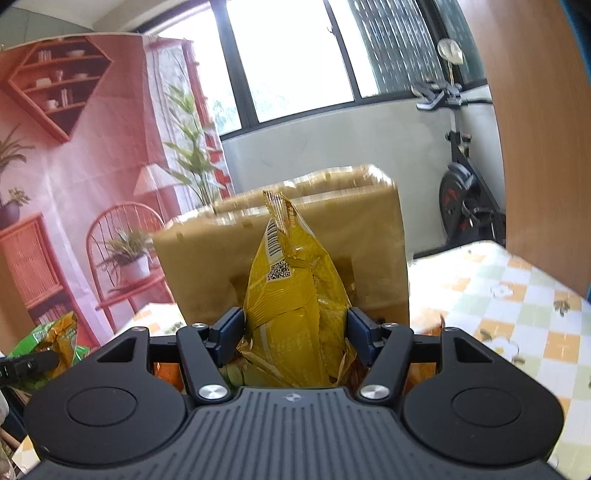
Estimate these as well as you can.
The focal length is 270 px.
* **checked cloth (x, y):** (510, 295)
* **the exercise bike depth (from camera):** 115.9 cm.
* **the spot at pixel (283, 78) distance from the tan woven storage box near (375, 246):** 180.8 cm.
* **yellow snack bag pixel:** (296, 295)
